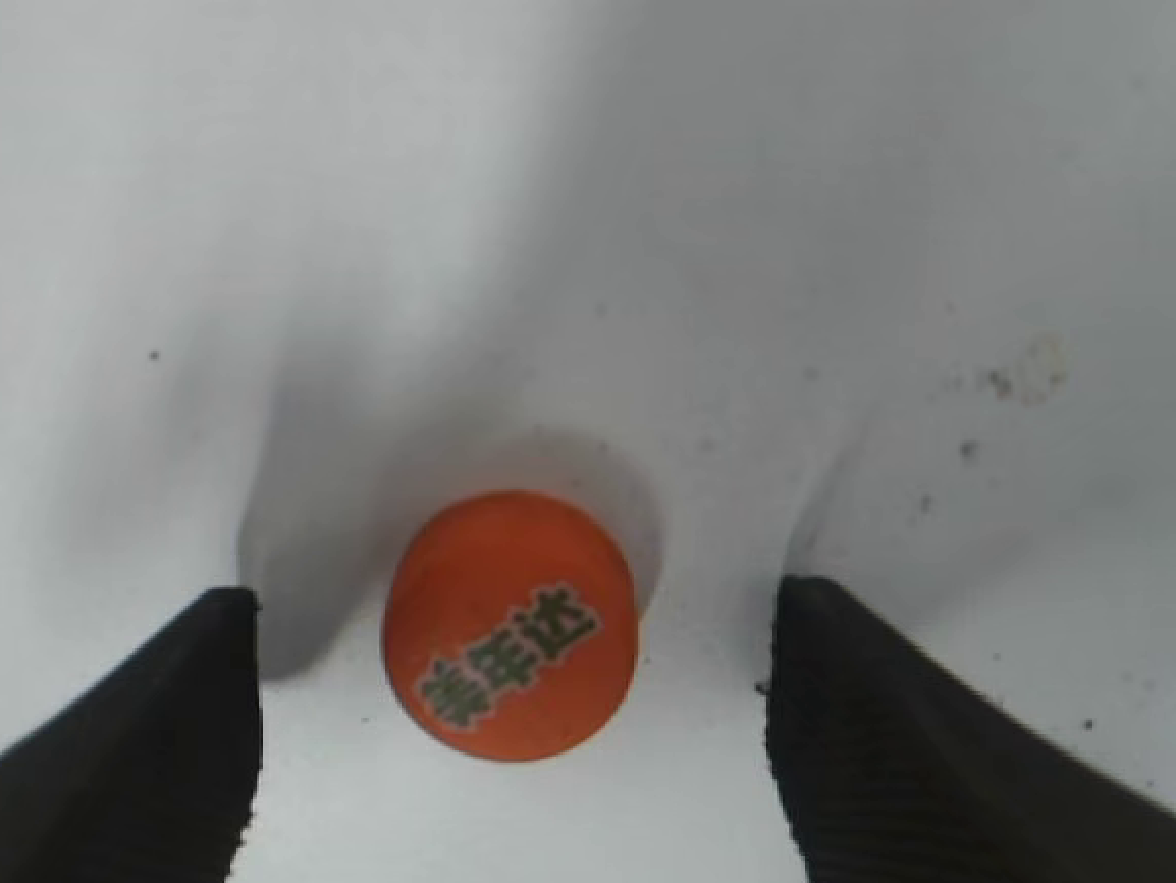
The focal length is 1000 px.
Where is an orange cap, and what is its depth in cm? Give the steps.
Location: (512, 606)
Edge pixels: (510, 492), (510, 759)
Span in the image = 759 - 492 = 267 px
True span ≈ 2.9 cm
Distance = focal length · true span / span in the image = 1000 · 2.9 / 267 = 10.9 cm
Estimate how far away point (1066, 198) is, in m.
0.102
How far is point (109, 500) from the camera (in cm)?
12.0
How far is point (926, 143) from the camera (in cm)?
10.1
